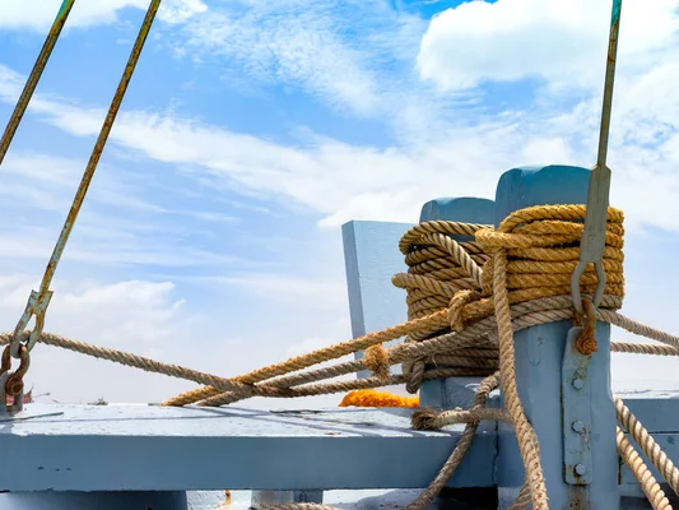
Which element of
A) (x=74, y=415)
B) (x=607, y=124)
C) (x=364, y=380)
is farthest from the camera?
(x=364, y=380)

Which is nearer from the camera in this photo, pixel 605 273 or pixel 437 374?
pixel 605 273

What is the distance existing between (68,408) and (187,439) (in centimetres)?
53

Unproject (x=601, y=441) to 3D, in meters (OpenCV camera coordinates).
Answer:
(0.56, 0.40, 1.82)

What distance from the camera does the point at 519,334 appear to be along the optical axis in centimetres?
185

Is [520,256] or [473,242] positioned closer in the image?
[520,256]

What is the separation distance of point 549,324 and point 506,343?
4.3 inches

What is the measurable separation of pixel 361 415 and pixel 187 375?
475 mm

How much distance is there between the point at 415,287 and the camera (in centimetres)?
239

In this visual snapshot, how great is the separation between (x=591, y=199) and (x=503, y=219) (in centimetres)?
26

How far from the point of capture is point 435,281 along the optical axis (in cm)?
229

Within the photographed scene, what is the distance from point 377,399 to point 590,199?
7.26 ft

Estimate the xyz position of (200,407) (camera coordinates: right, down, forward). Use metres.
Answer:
(-0.38, 0.42, 2.34)

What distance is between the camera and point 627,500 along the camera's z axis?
2.08 meters

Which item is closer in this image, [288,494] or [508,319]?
[508,319]

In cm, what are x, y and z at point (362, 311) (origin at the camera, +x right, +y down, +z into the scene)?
(13, 33, 500)

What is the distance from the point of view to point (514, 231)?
72.3 inches

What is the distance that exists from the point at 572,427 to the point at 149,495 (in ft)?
3.59

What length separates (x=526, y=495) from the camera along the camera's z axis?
1732 mm

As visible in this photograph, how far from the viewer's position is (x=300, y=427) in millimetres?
1993

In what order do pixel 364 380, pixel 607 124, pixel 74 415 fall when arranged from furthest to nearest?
pixel 364 380
pixel 74 415
pixel 607 124

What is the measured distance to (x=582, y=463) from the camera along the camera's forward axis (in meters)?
1.80

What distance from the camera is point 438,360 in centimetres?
238
